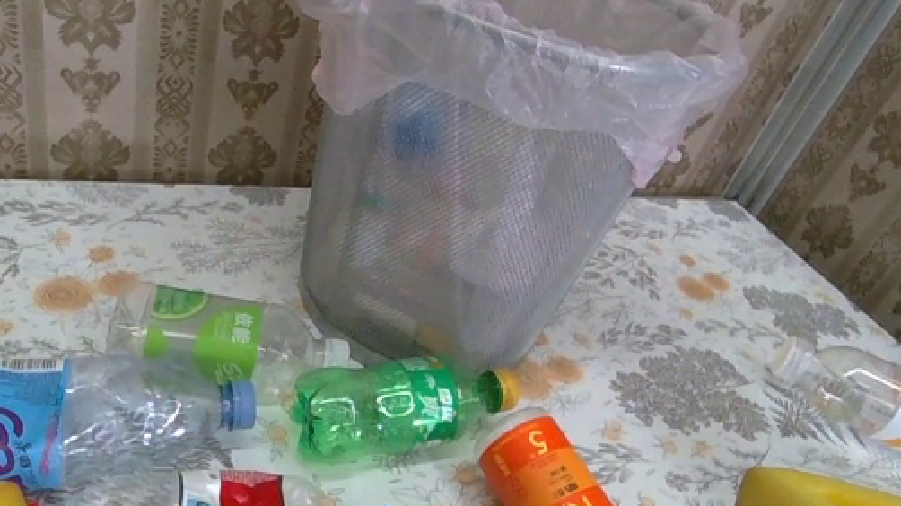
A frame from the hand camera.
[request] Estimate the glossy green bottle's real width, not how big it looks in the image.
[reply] 2.2 inches
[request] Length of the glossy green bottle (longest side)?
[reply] 6.3 inches
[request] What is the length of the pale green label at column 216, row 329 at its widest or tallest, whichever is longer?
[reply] 2.8 inches
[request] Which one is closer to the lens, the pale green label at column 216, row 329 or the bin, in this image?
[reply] the bin
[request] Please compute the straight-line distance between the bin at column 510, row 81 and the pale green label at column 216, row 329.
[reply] 9.5 inches
